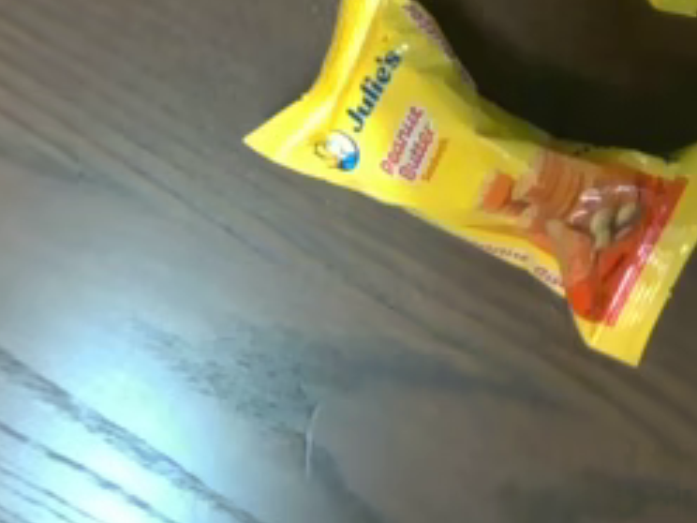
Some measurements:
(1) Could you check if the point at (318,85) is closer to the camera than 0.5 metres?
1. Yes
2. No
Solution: 1. Yes
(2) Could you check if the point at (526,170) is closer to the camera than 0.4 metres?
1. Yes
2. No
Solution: 1. Yes
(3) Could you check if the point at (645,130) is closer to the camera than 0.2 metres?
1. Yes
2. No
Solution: 2. No
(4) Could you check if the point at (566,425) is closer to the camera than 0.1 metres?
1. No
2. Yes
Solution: 1. No
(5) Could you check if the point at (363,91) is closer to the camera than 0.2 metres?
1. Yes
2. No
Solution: 2. No
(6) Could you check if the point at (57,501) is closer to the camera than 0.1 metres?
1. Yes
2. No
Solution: 2. No
